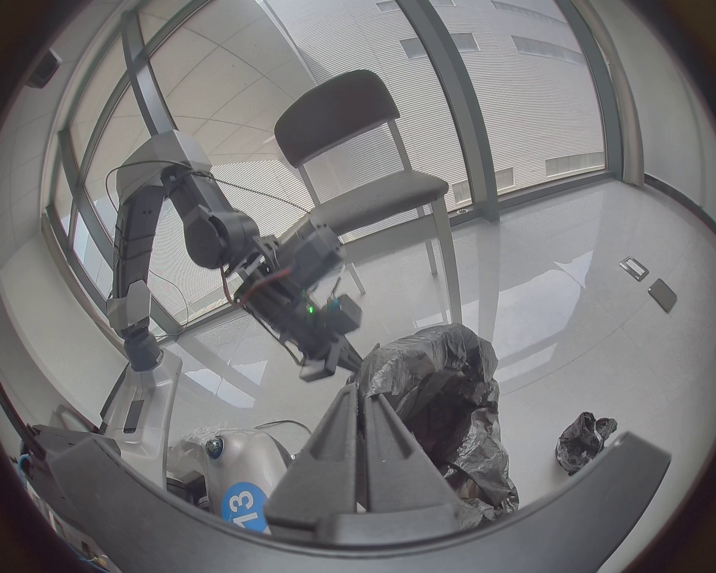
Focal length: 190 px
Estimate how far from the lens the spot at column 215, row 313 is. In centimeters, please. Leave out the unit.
139.7

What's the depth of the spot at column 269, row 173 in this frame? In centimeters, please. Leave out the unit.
91.4

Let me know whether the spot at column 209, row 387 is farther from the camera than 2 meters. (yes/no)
no

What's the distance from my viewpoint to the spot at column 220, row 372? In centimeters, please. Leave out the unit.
86.0

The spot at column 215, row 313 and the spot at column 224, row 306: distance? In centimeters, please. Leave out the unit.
13.0

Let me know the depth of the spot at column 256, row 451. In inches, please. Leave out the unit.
10.1

